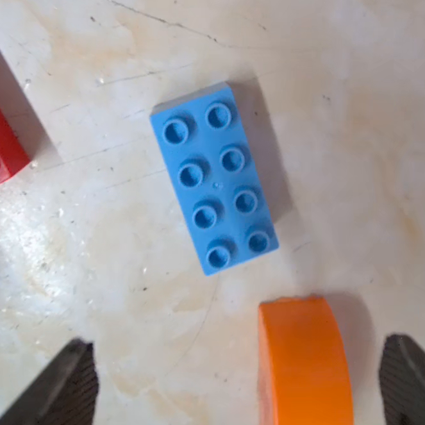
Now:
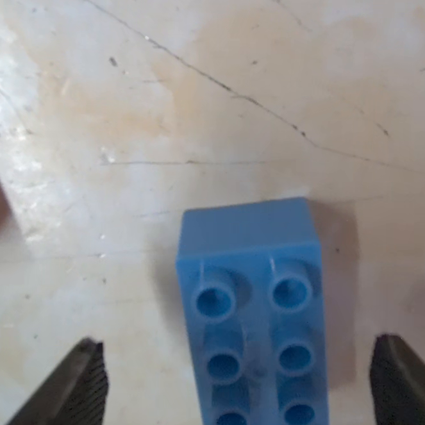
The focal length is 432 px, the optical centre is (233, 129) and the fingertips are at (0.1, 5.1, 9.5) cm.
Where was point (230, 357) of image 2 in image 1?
[193, 168]
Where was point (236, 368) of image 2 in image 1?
[198, 177]
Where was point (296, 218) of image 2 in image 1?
[218, 85]
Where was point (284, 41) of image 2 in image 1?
out of view
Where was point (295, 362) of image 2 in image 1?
[232, 163]
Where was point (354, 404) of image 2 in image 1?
[298, 230]
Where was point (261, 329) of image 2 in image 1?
[209, 150]
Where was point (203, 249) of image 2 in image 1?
[164, 110]
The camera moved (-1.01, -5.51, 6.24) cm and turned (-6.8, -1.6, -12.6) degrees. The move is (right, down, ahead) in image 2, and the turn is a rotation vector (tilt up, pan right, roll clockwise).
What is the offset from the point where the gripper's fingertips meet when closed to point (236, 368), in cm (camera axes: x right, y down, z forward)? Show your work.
Same point in image 1: (198, 177)
Lens distortion: small
Without the rotation = (198, 177) rotated by (6.8, 1.6, 12.6) degrees = (206, 118)
Disparity in y = 118 - 368 = -250 px
Pixels from centre = 118 - 129 = -11 px
Depth = (focal length * move down - pixels from centre * move ahead) / disparity = (432 * (-5.51) - (-11) * 6.24) / (-250) = (-2380.32 - (-68.64)) / (-250) = -2311.68 / (-250) = 9.2 cm
Right of the camera ≈ 0.1 cm
Down from the camera ≈ 4.8 cm
From the fingertips = (right, down, depth) - fingertips = (0.1, 4.8, 9.2) - (0.1, 5.1, 9.5) = (0.0, -0.3, -0.3) cm
Between the fingers? yes
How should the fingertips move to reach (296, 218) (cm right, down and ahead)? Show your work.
Same point in image 1: (218, 85)
Lens distortion: small
Without the rotation = (218, 85) rotated by (6.8, 1.6, 12.6) degrees = (246, 32)
Disparity in y = 32 - 218 = -186 px
Pixels from centre = 32 - 129 = -97 px
Depth = (focal length * move down - pixels from centre * move ahead) / disparity = (432 * (-5.51) - (-97) * 6.24) / (-186) = (-2380.32 - (-605.28)) / (-186) = -1775.04 / (-186) = 9.5 cm
Right of the camera ≈ 1.4 cm
Down from the camera ≈ 1.8 cm
From the fingertips = (right, down, depth) - fingertips = (1.4, 1.8, 9.5) - (0.1, 5.1, 9.5) = (1.3, -3.3, 0.0) cm
Between the fingers? no
